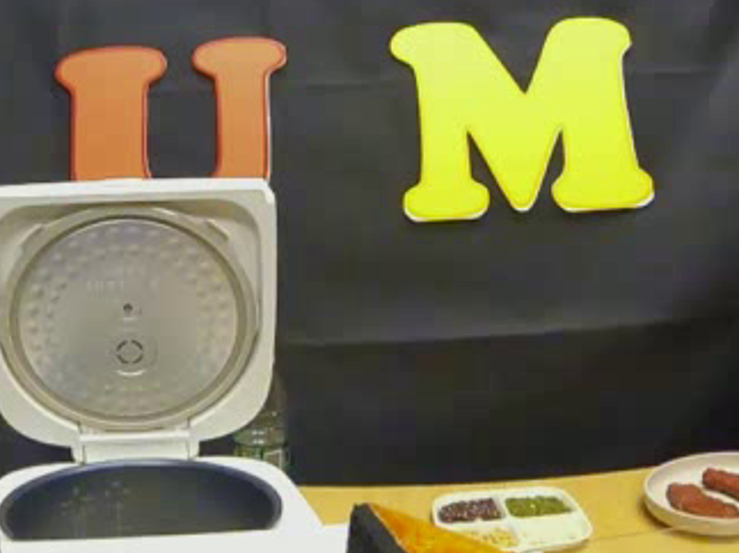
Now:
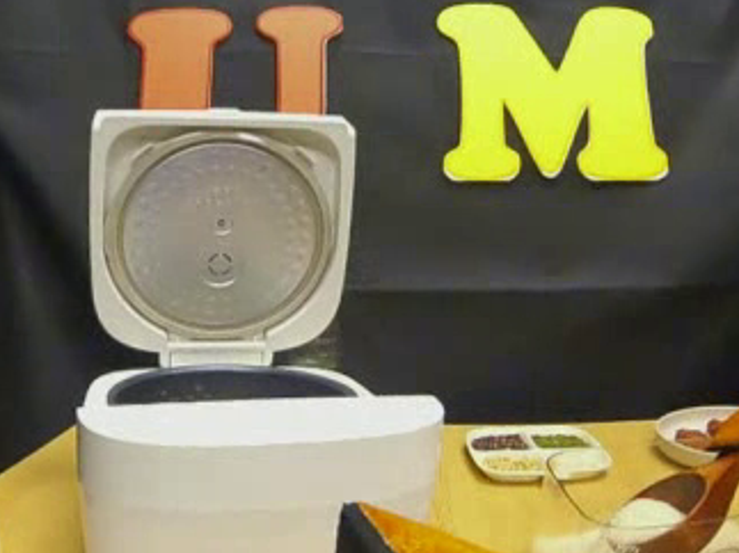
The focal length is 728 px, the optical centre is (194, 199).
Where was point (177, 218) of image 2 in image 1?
[77, 304]
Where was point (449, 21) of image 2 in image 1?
[404, 44]
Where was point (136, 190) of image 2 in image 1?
[28, 277]
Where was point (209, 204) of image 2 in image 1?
[112, 288]
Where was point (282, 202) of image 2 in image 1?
[196, 280]
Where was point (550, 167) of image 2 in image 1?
[522, 200]
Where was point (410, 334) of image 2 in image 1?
[376, 391]
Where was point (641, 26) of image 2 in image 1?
[616, 36]
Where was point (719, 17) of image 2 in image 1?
[701, 20]
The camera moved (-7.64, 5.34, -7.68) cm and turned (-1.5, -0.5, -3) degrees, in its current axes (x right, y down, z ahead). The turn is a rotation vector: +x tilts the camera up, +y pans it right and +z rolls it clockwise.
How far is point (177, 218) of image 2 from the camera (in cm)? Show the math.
Same point in image 1: (77, 304)
Lens distortion: too large to triangulate
Estimated depth ≈ 63.9 cm
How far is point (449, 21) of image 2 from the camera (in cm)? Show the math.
Same point in image 1: (404, 44)
Lens distortion: too large to triangulate
Estimated depth ≈ 103.3 cm
